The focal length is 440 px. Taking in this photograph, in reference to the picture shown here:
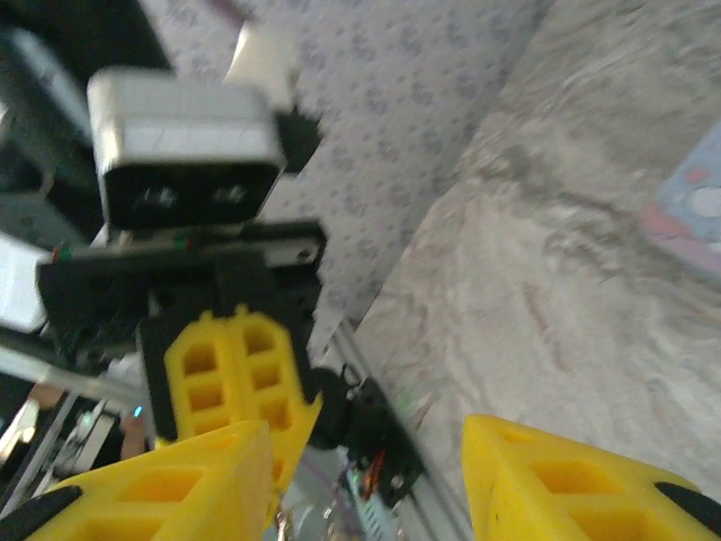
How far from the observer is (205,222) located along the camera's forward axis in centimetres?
14.0

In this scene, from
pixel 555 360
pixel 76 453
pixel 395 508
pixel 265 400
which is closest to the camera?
pixel 265 400

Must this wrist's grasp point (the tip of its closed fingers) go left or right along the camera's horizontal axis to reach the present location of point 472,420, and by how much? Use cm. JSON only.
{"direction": "right", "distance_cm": 2.1}

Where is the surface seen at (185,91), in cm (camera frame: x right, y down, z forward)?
(-4.2, -4.2, 10.3)

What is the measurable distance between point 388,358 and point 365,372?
0.184 feet

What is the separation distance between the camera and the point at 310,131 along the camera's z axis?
12.0 cm

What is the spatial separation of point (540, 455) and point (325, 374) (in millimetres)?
480

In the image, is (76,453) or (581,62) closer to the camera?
(581,62)

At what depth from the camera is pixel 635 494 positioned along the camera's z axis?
0.060 meters

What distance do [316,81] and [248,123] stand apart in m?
0.690

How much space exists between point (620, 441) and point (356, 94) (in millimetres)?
643

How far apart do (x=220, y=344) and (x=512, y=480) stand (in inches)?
3.89

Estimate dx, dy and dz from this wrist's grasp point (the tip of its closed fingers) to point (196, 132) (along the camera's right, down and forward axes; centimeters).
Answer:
(-3.9, -6.7, 0.7)

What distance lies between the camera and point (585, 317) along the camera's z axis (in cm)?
40.4

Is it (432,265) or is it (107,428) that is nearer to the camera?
(432,265)

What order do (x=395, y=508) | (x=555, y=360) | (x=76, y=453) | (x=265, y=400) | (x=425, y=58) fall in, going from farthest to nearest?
(x=76, y=453), (x=425, y=58), (x=395, y=508), (x=555, y=360), (x=265, y=400)

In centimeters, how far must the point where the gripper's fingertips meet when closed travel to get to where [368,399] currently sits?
54.9

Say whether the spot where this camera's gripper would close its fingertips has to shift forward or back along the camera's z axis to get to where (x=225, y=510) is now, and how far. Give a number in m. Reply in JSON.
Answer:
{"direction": "back", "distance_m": 0.028}

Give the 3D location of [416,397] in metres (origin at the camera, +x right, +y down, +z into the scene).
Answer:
(0.070, 0.162, 0.565)

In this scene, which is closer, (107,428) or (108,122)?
(108,122)

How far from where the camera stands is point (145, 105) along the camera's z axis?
0.098 m

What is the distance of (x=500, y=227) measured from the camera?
0.574m

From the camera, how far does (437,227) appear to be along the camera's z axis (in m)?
0.718

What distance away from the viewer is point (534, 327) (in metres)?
0.451

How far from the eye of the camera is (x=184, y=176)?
0.108 metres

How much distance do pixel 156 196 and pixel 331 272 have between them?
2.376 feet

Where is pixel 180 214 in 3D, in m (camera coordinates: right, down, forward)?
(-0.054, -0.017, 0.130)
